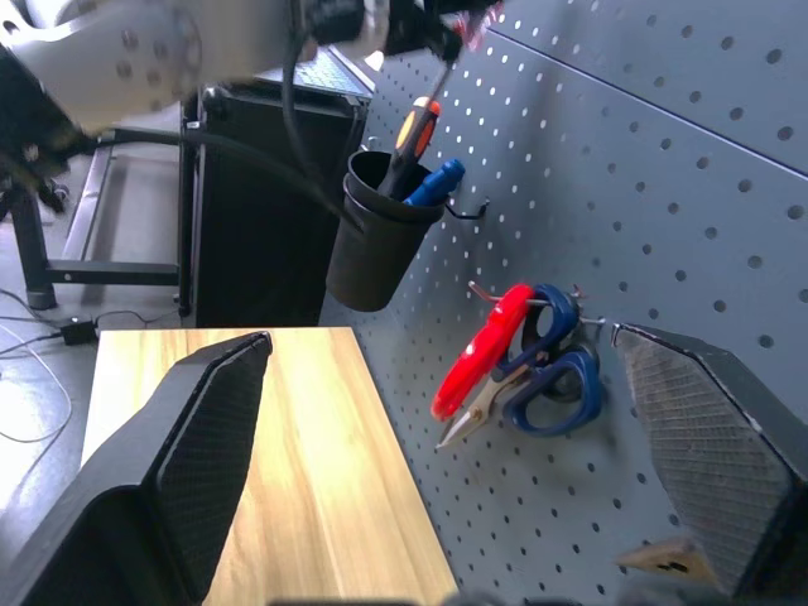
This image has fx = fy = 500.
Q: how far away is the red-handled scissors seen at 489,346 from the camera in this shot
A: Depth: 28.7 cm.
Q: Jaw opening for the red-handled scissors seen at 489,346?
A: 1.8 cm, roughly.
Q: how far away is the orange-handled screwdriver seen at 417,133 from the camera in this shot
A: The camera is 35.0 cm from the orange-handled screwdriver seen at 417,133.
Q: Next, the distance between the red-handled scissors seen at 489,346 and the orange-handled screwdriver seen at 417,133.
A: About 16.3 cm apart.
